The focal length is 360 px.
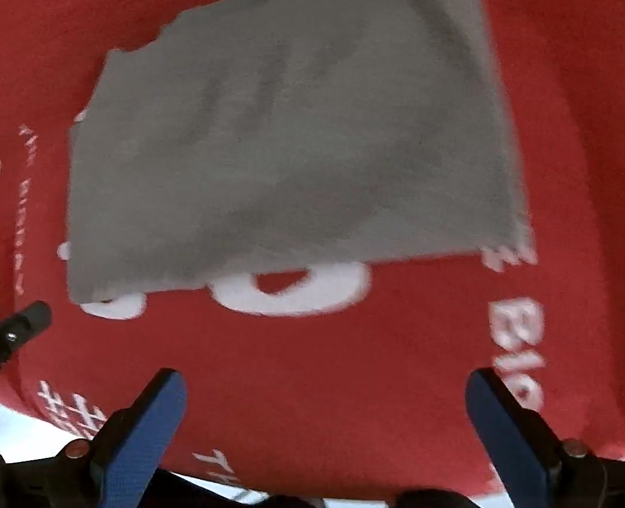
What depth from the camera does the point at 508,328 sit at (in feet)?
0.766

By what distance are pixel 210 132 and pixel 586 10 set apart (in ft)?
1.281

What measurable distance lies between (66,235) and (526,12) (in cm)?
57.9

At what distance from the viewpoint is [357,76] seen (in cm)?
27.9

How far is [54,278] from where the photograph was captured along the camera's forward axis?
415 mm

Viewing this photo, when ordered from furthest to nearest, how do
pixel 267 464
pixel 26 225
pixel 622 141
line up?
pixel 26 225 → pixel 267 464 → pixel 622 141

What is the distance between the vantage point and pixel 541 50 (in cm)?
23.8

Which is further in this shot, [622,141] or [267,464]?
[267,464]

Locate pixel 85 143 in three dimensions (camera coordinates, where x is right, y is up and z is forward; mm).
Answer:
(-268, 133, 359)

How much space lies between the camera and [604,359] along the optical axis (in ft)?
0.695

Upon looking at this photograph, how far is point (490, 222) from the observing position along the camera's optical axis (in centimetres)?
23.9

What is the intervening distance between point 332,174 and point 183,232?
5.83 inches

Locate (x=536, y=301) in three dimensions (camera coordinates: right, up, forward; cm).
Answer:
(16.3, -3.3, 23.0)

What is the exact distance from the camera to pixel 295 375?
284 millimetres

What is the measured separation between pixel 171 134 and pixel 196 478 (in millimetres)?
372

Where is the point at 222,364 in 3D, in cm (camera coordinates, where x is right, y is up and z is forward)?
(-8.2, -9.9, 31.3)

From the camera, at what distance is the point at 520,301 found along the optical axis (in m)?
0.233

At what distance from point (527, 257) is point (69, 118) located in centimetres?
58.8

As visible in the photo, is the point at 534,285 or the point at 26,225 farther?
the point at 26,225

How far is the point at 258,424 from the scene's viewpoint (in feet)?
0.987

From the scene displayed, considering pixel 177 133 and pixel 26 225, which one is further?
pixel 26 225

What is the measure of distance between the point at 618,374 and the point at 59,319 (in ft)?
2.064

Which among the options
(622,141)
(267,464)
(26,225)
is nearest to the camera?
(622,141)
